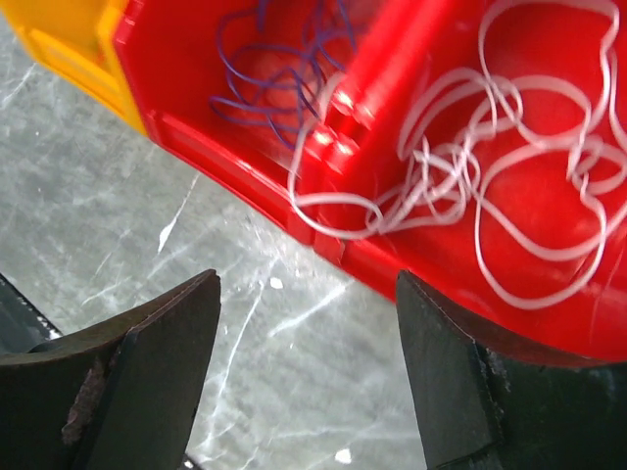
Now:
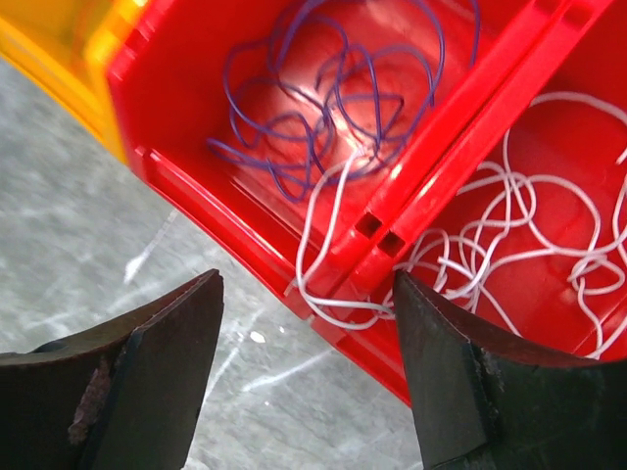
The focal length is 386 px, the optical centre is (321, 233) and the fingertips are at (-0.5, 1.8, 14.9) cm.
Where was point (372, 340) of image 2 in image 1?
[372, 251]
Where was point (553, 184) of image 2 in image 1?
[537, 84]
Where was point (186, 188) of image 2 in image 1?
[196, 145]
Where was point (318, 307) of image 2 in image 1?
[310, 218]
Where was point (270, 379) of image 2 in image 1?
[292, 322]
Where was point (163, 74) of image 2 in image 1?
[161, 40]
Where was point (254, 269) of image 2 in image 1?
[259, 207]
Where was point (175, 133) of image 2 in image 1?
[183, 100]
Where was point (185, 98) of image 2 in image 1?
[185, 64]
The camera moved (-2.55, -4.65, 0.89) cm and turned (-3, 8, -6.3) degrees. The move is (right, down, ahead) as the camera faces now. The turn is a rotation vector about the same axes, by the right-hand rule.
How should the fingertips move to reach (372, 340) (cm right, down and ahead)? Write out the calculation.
Same point in image 1: (372, 251)
Lens distortion: small
With the camera's turn undone = (372, 251) rotated by (3, -8, 6.3) degrees = (317, 233)
Parallax in y = 233 - 340 = -107 px
Pixels from centre = 233 - 233 = 0 px
Depth = (focal length * move down - pixels from centre * move ahead) / parallax = (386 * (-4.65) - 0 * 0.89) / (-107) = (-1794.9 - 0) / (-107) = -1794.9 / (-107) = 16.8 cm
Right of the camera = (x - centre x) * depth / focal length = (372 - 321) * 16.8 / 386 = 2.2 cm
Down from the camera = (y - centre y) * depth / focal length = (340 - 233) * 16.8 / 386 = 4.7 cm
Offset = (right, down, depth) - fingertips = (2.2, 4.7, 16.8) - (-0.5, 1.8, 14.9) = (2.7, 2.9, 1.9) cm
If I closed now, would that point be between the fingertips? no
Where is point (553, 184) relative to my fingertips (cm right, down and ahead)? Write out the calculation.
Same point in image 1: (537, 84)
Lens distortion: small
With the camera's turn undone = (537, 84) rotated by (3, -8, 6.3) degrees = (489, 92)
Parallax in y = 92 - 184 = -92 px
Pixels from centre = 92 - 233 = -141 px
Depth = (focal length * move down - pixels from centre * move ahead) / parallax = (386 * (-4.65) - (-141) * 0.89) / (-92) = (-1794.9 - (-125.49)) / (-92) = -1669.41 / (-92) = 18.1 cm
Right of the camera = (x - centre x) * depth / focal length = (553 - 321) * 18.1 / 386 = 10.9 cm
Down from the camera = (y - centre y) * depth / focal length = (184 - 233) * 18.1 / 386 = -2.3 cm
Offset = (right, down, depth) - fingertips = (10.9, -2.3, 18.1) - (-0.5, 1.8, 14.9) = (11.4, -4.1, 3.2) cm
If I closed now, would that point be between the fingertips? no
